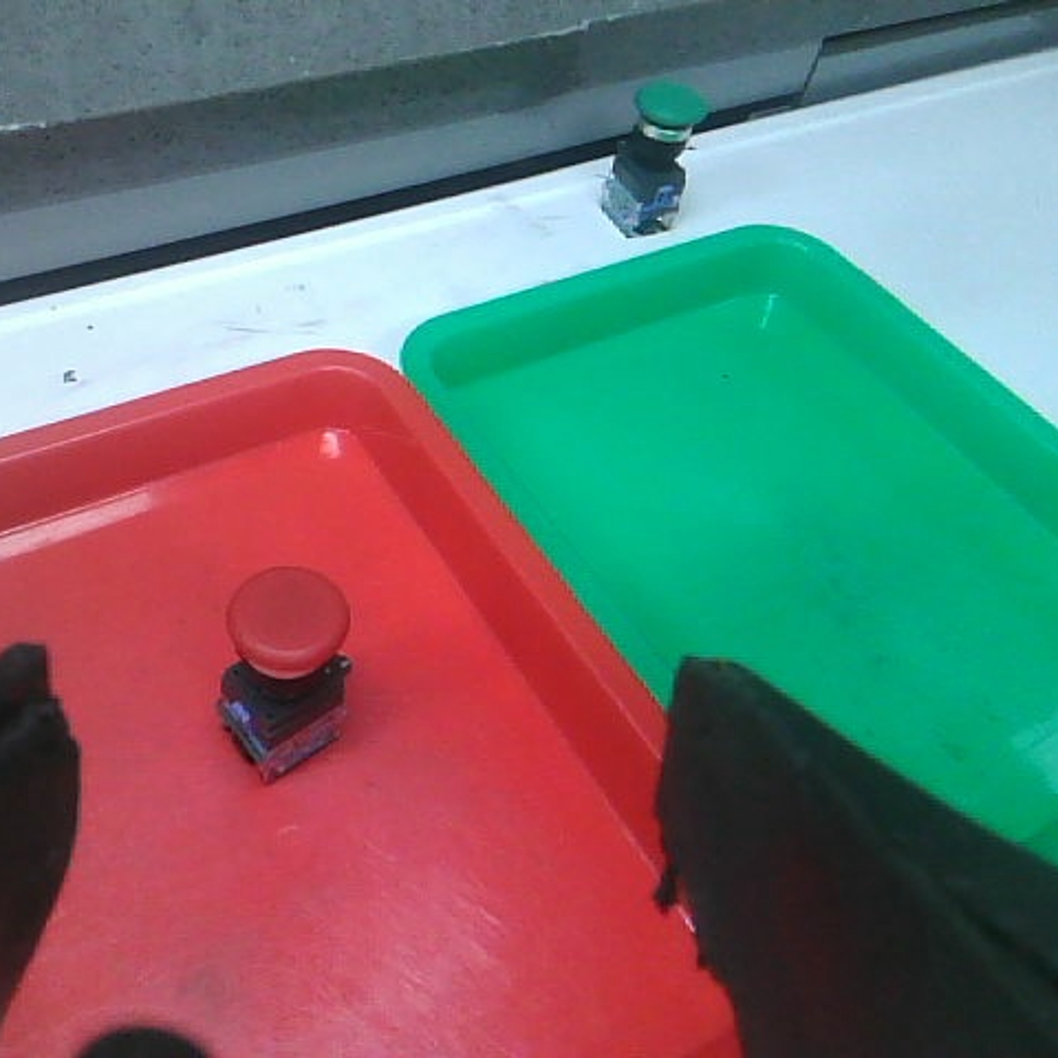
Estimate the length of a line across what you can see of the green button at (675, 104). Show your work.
Physical span ≈ 3.7 cm
Endpoints: (638, 104), (706, 104)
Apparent span = 706 - 638 = 68 px
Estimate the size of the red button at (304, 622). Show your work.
Physical span ≈ 3.7 cm
Endpoints: (228, 622), (349, 622)
Apparent span = 349 - 228 = 121 px
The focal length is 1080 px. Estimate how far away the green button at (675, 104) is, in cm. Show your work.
Distance from the camera = focal length · physical span / apparent span = 1080 · 3.7 / 68 = 58.8 cm
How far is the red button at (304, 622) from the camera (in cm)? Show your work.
Distance from the camera = focal length · physical span / apparent span = 1080 · 3.7 / 121 = 33.0 cm
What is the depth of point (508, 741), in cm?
39.4
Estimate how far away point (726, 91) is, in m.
0.704
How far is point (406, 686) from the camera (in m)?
0.406
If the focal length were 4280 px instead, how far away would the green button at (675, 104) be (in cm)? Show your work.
Distance from the camera = focal length · physical span / apparent span = 4280 · 3.7 / 68 = 232.9 cm
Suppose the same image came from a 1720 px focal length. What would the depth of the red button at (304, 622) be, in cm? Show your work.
Distance from the camera = focal length · physical span / apparent span = 1720 · 3.7 / 121 = 52.6 cm
